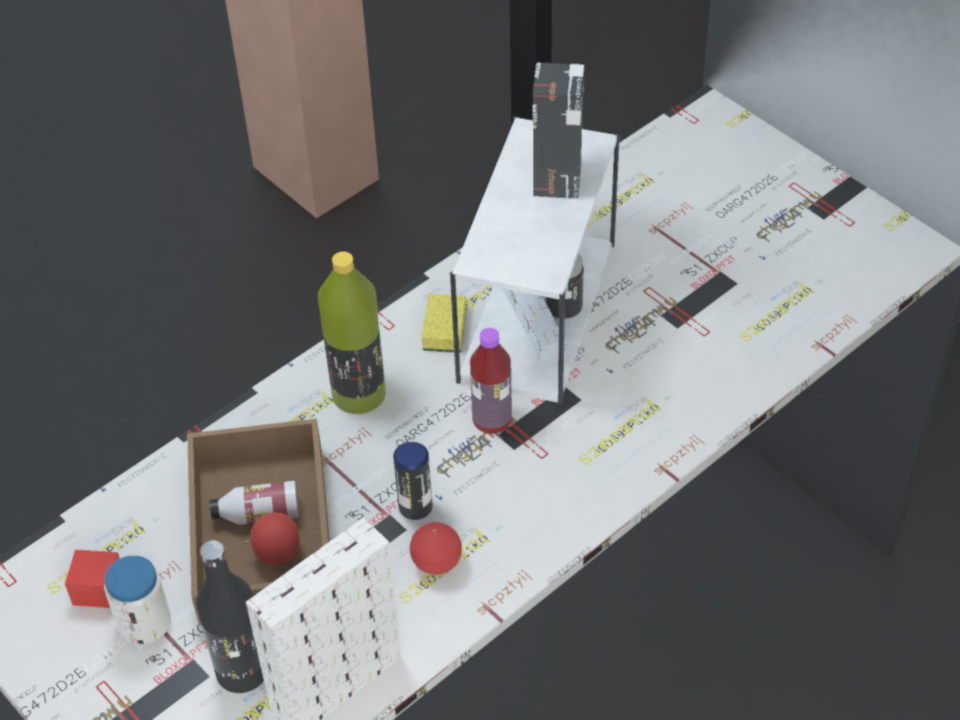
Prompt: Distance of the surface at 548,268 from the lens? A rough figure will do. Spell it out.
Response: Two hundred sixty-two centimetres

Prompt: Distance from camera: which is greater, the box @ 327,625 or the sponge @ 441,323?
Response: The sponge

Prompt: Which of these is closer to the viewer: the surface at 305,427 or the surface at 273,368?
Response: The surface at 305,427

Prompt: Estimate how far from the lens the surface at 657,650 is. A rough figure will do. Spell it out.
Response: Three hundred fifty-three centimetres

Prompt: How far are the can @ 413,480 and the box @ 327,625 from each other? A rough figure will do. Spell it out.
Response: Thirty-four centimetres

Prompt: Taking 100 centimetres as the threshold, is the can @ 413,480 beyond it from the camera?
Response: Yes

